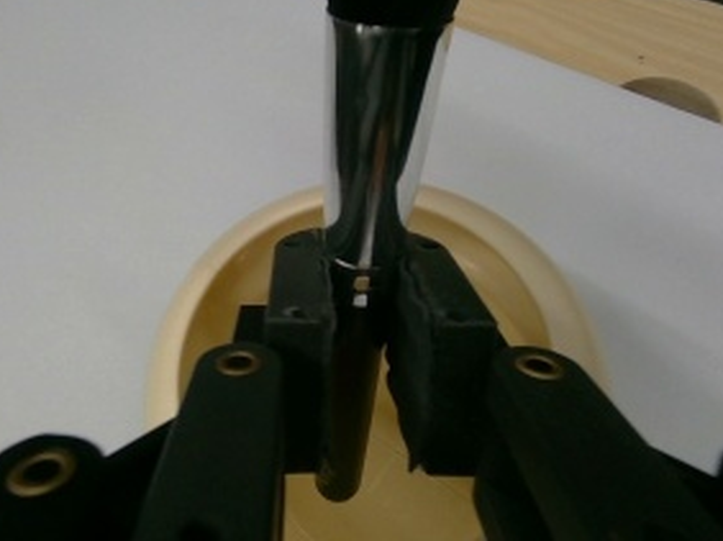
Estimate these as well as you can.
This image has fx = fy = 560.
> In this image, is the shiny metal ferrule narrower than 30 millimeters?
Yes
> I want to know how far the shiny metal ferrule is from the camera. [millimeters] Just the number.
67
